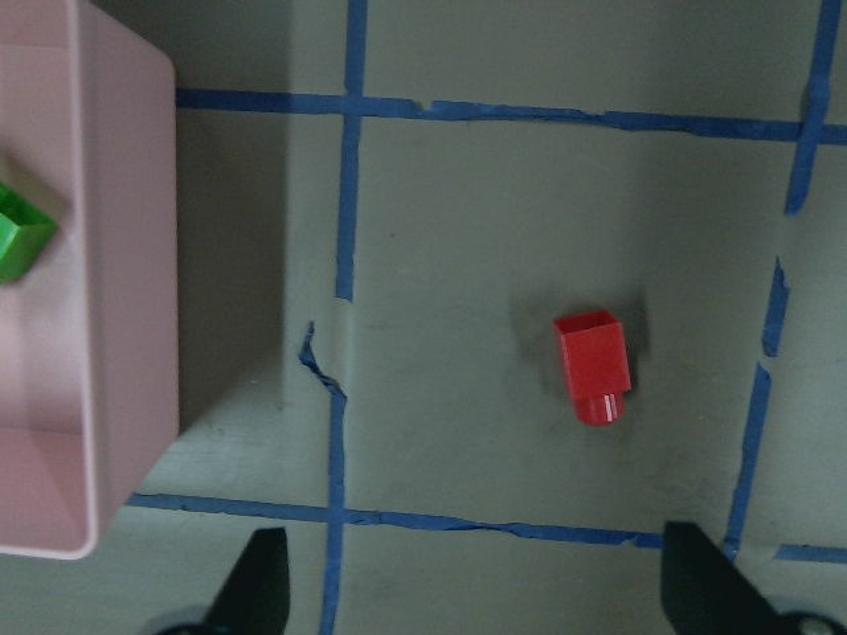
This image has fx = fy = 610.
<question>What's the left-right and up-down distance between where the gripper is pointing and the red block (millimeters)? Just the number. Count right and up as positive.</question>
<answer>[74, 19]</answer>
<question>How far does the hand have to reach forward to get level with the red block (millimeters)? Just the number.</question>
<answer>156</answer>
